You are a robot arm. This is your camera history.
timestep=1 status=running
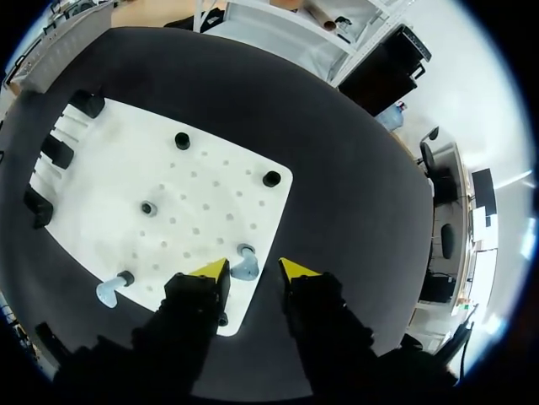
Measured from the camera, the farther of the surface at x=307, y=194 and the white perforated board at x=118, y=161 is the surface at x=307, y=194.
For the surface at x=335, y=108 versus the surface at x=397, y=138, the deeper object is the surface at x=397, y=138.
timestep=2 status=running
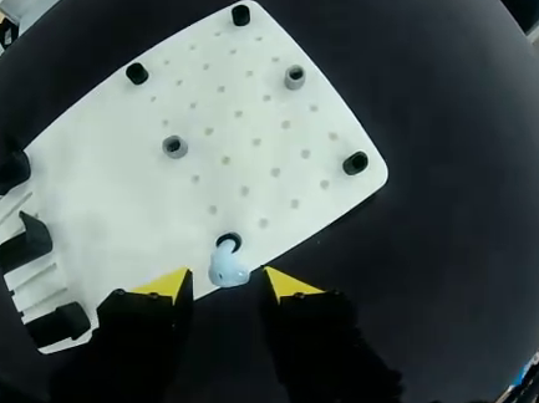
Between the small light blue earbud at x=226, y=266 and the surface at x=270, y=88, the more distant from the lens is the surface at x=270, y=88.
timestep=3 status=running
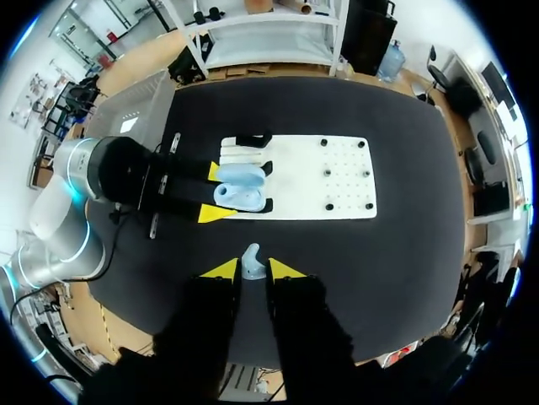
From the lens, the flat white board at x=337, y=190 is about 0.296m away.
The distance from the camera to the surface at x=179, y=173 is 0.190m.
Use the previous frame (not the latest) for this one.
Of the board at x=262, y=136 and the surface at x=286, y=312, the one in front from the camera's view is the surface at x=286, y=312.
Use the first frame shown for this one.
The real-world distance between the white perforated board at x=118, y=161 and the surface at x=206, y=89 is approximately 0.114m.
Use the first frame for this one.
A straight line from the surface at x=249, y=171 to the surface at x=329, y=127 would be 0.124m long.
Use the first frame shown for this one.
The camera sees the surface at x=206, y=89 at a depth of 0.160m.
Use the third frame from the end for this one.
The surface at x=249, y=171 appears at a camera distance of 0.150m.
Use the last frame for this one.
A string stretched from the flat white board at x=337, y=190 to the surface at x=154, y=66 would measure 2.602m.
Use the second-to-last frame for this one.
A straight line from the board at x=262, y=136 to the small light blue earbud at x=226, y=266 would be 0.076m long.
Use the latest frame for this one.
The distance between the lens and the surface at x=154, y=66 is 1.557m.
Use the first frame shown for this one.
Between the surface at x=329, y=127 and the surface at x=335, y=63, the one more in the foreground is the surface at x=329, y=127.
